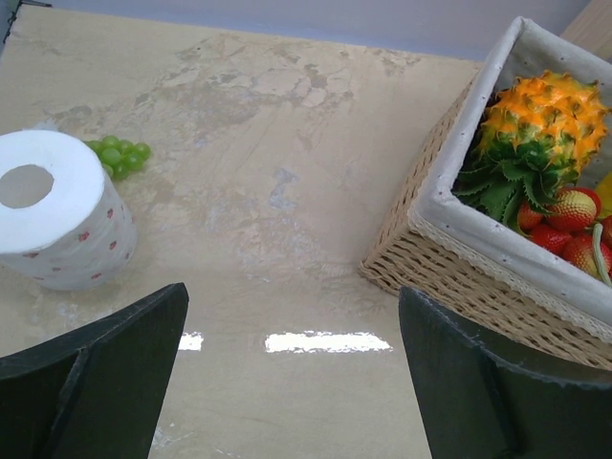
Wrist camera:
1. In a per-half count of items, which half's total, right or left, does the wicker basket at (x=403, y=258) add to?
Right
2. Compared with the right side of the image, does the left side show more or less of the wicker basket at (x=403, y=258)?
Less
